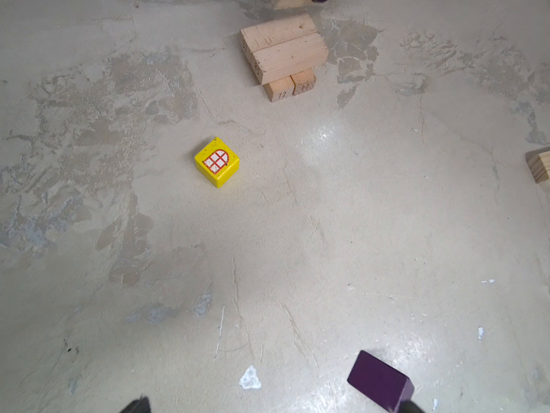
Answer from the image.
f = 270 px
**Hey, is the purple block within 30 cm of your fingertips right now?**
yes

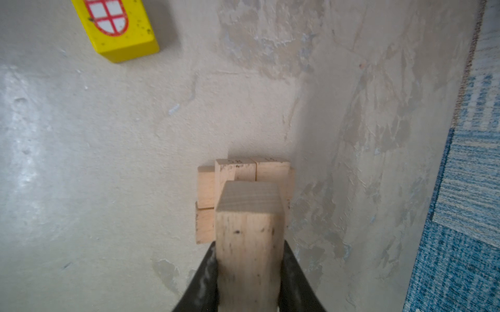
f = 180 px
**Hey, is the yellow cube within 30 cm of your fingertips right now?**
yes

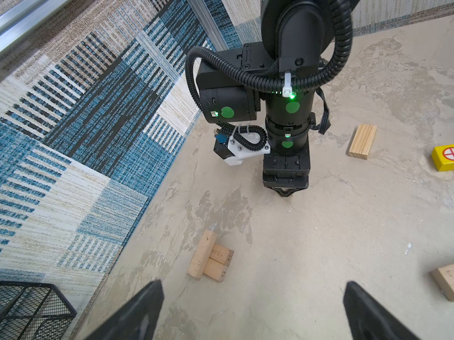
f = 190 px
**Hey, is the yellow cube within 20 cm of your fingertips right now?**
no

